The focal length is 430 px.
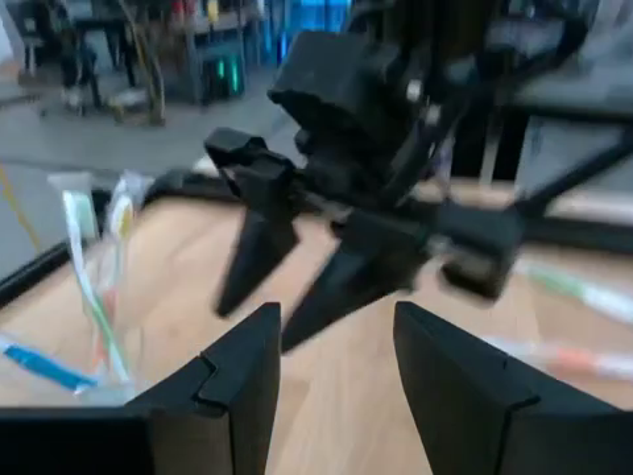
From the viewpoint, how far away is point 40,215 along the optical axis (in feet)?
8.056

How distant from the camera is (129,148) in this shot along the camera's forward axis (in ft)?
11.366

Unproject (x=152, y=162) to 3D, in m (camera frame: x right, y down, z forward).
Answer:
(-1.242, -0.562, 3.167)

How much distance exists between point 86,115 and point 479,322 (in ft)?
15.882

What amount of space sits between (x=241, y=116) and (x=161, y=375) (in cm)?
408.8

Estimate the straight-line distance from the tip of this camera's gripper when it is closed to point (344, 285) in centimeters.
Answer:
9.2

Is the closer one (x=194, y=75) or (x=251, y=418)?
(x=251, y=418)

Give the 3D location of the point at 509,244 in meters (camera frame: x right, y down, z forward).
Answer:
(0.077, 0.003, 0.174)

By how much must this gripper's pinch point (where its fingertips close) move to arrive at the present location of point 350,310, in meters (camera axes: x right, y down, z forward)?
(0.012, 0.017, 0.107)

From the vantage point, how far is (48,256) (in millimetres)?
502

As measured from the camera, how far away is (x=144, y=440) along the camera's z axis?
3.5cm

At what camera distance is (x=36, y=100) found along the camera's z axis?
15.508ft

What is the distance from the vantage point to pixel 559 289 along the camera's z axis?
1.542ft

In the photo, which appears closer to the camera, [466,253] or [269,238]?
[466,253]

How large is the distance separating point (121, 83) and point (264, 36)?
6.453 feet

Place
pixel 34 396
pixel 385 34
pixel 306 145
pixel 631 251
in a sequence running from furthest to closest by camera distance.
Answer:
1. pixel 631 251
2. pixel 34 396
3. pixel 306 145
4. pixel 385 34

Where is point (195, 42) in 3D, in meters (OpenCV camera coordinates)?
(-1.269, -2.039, 4.420)

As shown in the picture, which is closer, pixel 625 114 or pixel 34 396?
pixel 34 396

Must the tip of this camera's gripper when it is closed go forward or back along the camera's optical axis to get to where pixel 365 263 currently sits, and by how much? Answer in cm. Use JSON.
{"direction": "forward", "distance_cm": 9.0}

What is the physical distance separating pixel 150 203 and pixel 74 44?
4347mm

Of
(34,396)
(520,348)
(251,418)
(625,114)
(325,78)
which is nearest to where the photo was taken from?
(251,418)

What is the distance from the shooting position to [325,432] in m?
0.320

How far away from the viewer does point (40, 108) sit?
4.551 metres

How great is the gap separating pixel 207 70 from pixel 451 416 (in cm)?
496.0

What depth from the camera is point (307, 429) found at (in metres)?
0.322

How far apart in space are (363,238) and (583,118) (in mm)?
969

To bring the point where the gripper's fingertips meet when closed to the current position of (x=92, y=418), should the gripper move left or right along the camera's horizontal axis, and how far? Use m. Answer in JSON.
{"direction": "left", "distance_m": 0.024}
